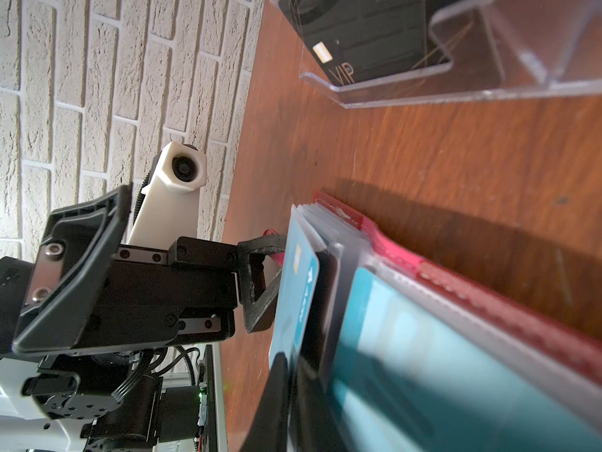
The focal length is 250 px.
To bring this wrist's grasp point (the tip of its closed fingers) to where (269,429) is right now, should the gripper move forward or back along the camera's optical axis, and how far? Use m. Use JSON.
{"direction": "back", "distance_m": 0.034}

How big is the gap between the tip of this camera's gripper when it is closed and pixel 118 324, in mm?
102

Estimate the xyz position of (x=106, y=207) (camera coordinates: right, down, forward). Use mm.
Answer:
(-79, -7, 99)

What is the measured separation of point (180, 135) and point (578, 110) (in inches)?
23.99

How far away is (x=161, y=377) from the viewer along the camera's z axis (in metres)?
0.368

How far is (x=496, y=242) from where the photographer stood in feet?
0.220

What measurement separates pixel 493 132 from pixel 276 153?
0.688 feet

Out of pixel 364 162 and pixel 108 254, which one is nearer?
pixel 108 254

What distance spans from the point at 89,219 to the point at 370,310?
0.128 m

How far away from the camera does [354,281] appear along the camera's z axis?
84 millimetres

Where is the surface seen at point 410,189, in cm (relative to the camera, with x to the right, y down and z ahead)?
(4.0, -1.3, 9.4)

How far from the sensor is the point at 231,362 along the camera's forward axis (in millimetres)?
312

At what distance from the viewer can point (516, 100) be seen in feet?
0.218

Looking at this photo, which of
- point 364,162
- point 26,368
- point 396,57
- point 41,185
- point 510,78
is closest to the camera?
point 510,78

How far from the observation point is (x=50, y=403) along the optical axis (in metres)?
0.213

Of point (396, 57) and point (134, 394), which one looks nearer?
point (396, 57)

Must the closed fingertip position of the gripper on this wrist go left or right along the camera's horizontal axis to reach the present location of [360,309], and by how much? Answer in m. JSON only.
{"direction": "right", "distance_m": 0.023}

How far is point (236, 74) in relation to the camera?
0.553 metres

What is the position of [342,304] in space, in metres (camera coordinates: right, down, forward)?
(0.014, 0.025, 0.087)

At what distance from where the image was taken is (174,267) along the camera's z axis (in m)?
0.177

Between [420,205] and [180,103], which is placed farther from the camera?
[180,103]

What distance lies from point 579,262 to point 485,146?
0.033 m

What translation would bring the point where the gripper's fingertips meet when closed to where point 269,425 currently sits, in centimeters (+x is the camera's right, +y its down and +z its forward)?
(-0.3, -0.3, -3.3)

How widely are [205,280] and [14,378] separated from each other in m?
0.181

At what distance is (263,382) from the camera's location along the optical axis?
0.671ft

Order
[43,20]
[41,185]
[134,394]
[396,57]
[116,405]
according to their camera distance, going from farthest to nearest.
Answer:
[41,185], [43,20], [134,394], [116,405], [396,57]
